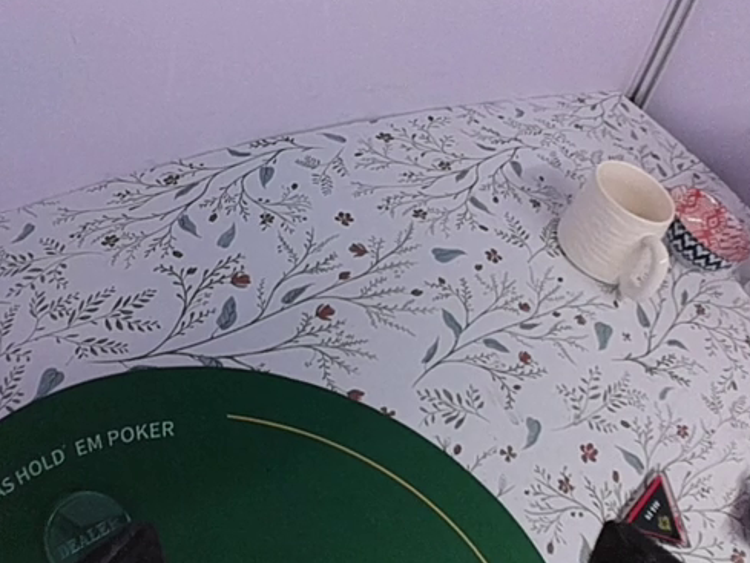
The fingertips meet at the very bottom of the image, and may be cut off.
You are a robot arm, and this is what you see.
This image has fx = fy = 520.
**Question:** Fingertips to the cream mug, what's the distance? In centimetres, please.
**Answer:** 41.6cm

